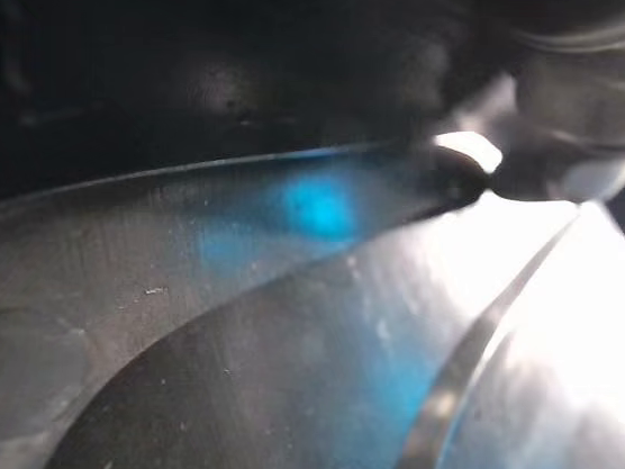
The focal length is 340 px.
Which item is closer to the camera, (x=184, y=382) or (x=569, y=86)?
(x=569, y=86)

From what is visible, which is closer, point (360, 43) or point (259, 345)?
point (360, 43)

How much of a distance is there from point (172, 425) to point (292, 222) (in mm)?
74

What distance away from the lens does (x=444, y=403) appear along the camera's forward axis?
92mm

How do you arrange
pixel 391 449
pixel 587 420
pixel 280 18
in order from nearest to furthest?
pixel 280 18
pixel 391 449
pixel 587 420

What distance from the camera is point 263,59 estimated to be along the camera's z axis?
0.07m

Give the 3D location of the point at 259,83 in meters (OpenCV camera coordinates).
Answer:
(-0.011, -0.031, 0.071)

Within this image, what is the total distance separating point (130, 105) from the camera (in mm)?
68

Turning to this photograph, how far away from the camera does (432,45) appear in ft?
0.21

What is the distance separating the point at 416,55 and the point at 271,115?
1.34 inches

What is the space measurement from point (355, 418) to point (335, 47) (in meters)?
0.09

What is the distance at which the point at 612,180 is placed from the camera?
7.8 cm

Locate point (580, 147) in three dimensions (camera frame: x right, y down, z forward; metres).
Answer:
(0.066, -0.021, 0.079)

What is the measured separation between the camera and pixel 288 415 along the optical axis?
0.279ft

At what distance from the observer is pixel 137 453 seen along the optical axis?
11.2 centimetres

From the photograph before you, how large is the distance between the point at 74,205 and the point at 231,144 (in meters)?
0.04

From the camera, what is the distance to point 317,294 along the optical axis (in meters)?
0.10

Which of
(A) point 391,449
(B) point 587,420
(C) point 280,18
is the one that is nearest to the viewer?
(C) point 280,18

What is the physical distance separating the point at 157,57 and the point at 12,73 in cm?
2.2

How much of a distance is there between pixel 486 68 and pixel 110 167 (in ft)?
0.28

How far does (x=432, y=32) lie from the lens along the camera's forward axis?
0.199ft

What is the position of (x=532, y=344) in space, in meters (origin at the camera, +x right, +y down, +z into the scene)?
(0.074, 0.037, 0.109)

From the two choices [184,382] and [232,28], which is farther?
[184,382]
